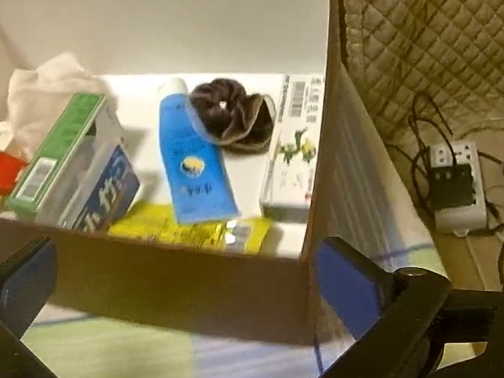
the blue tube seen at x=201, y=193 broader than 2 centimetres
Yep.
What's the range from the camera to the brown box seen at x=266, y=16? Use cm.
41.0 centimetres.
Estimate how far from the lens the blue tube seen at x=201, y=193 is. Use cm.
37.1 centimetres.
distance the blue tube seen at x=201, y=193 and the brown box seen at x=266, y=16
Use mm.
152 millimetres.
